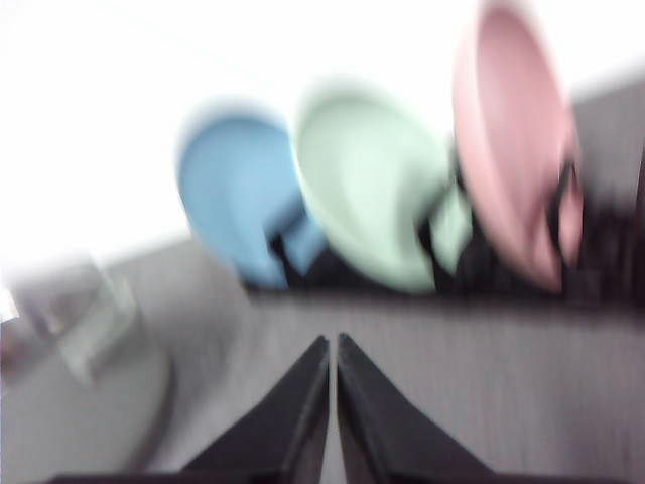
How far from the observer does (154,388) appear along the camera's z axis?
1.277 ft

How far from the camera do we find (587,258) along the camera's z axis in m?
0.331

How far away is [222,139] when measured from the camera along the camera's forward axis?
20.47 inches

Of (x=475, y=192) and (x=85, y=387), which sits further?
(x=85, y=387)

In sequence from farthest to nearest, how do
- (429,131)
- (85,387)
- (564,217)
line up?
(429,131) > (564,217) > (85,387)

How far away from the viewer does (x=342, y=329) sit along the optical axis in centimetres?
42.2

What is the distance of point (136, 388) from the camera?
37.1cm

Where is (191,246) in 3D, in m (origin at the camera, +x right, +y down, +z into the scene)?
(-0.236, 0.010, 0.771)

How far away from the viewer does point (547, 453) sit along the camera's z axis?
257 millimetres

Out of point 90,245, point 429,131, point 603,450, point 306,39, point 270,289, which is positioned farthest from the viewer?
point 90,245

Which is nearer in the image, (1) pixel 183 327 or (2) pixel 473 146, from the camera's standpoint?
(2) pixel 473 146

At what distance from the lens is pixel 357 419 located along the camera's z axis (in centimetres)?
8.3

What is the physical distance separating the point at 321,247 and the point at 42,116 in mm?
597

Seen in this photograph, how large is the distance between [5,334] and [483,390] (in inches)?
18.29

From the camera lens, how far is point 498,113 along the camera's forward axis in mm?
339

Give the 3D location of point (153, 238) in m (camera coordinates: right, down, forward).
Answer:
(-0.346, -0.004, 0.890)

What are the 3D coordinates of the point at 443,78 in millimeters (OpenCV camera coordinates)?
(166, -239, 673)

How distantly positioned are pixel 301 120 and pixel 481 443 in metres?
0.281

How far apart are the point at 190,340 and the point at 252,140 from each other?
24.3 cm

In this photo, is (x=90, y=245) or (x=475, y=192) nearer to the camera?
(x=475, y=192)

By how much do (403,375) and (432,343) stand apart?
0.037 metres

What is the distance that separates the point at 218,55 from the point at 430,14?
0.319 meters

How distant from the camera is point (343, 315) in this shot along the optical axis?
43.9cm
